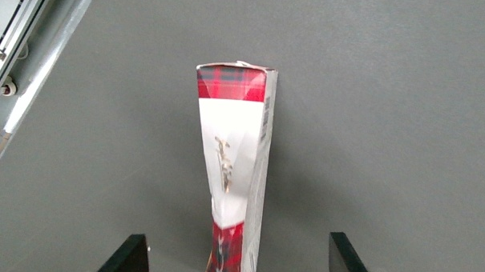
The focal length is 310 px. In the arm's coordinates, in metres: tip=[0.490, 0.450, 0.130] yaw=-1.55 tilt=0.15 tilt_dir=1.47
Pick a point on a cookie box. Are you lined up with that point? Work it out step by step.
Cookie box: at (235, 190)
Where the gripper would land: (245, 215)
Offset right in the image: about -0.006 m
Offset up in the image: about 0.018 m
Image right, in the arm's axes = (cos(yaw), sin(yaw)) = (cos(-1.55), sin(-1.55)) = (0.021, -1.000)
Image up, in the arm's axes = (-sin(yaw), cos(yaw)) = (1.000, 0.021)
Move = offset right * image right + offset up * image up = -0.006 * (0.021, -1.000) + 0.018 * (1.000, 0.021) = (0.018, 0.006) m
New position = tip + move = (0.490, 0.450) + (0.018, 0.006) = (0.508, 0.456) m
Distance to move = sqrt(0.018^2 + 0.006^2) = 0.019 m
Lined up (within 0.02 m)? 0.019 < 0.02, so yes
